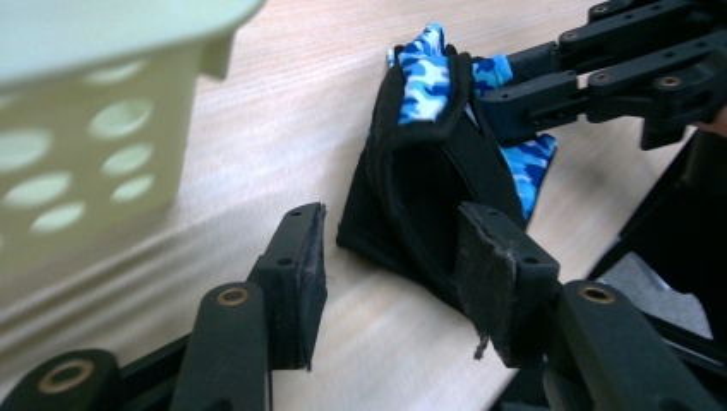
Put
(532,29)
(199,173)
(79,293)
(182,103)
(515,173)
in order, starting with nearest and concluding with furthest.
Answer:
(182,103) < (79,293) < (199,173) < (515,173) < (532,29)

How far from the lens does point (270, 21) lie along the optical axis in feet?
0.507

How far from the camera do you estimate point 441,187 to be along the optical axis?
12.0 cm

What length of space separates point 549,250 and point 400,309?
8.9 cm

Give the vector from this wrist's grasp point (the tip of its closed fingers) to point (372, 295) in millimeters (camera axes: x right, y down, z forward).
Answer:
(-6, 23, 14)

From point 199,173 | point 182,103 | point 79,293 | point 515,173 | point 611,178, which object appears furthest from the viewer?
point 611,178

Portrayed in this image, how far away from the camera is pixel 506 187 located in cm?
12.7

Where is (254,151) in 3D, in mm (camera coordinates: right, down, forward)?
(-38, -19, 129)

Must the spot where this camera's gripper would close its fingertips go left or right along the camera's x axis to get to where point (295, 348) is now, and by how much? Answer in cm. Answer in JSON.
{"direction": "left", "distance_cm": 2.3}

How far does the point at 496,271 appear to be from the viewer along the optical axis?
0.076 m

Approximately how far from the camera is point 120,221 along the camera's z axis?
100 millimetres

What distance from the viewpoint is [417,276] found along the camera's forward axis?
128mm

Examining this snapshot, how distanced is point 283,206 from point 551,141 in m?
0.127

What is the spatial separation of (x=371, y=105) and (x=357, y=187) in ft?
0.148

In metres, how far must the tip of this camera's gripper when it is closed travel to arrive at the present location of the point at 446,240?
0.019

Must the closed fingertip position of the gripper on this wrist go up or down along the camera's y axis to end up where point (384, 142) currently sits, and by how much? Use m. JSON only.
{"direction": "up", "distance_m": 0.025}

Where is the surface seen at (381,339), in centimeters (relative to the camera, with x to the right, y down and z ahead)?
(0.6, 4.4, 12.3)

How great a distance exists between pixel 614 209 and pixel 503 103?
0.115m

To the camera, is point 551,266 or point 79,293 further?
point 79,293

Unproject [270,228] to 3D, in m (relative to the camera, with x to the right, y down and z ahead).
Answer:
(-0.030, 0.007, 0.121)

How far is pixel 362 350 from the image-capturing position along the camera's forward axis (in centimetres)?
11.9

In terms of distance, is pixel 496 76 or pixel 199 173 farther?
pixel 496 76

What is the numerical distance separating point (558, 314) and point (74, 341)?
0.107 metres

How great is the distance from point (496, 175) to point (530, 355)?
6.6 centimetres

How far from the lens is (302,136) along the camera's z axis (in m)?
0.140

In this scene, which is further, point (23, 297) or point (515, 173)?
point (515, 173)

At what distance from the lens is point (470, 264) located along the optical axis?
90mm
